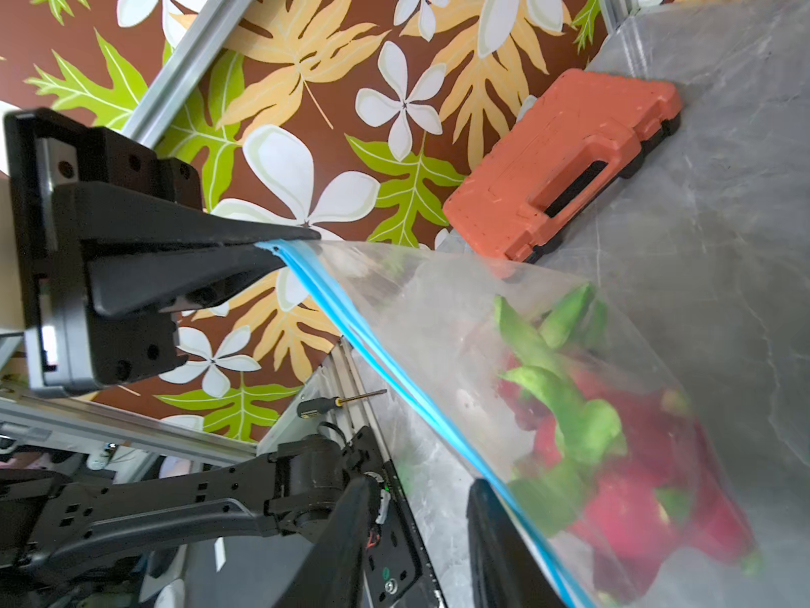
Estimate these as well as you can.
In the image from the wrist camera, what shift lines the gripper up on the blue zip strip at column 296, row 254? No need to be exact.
The in-plane displacement between the gripper axis and the blue zip strip at column 296, row 254 amounts to 5 cm to the left and 5 cm up.

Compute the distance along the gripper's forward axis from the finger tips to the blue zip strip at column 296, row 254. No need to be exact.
Along the tool axis, the blue zip strip at column 296, row 254 sits beyond the tool tip by 6 cm.

